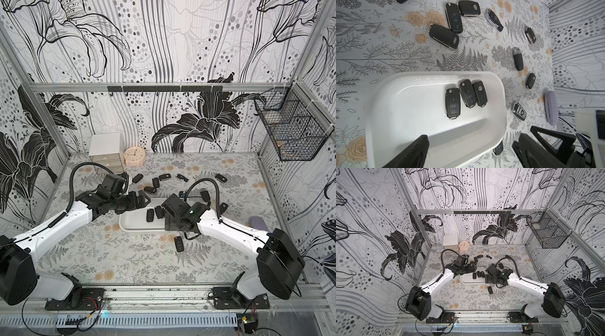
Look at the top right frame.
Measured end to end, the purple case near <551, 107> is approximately 16.4 centimeters.
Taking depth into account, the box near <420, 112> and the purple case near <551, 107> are 55.6 centimeters apart.
